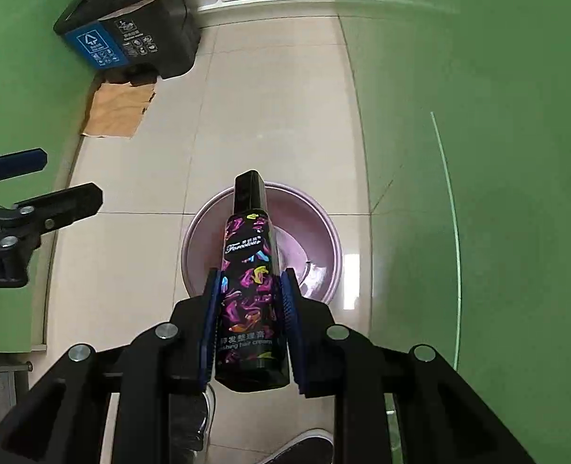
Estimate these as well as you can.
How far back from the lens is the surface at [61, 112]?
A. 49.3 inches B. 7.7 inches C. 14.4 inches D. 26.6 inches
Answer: D. 26.6 inches
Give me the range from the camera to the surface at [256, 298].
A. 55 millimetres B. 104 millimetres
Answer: B. 104 millimetres
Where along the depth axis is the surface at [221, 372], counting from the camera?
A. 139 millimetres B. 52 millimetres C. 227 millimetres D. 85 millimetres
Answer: D. 85 millimetres
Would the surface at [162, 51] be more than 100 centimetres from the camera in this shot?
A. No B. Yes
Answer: A. No
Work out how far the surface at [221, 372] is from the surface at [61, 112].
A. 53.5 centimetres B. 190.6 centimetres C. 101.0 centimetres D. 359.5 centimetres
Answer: C. 101.0 centimetres
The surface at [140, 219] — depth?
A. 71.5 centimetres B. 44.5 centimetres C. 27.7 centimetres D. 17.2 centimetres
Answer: A. 71.5 centimetres
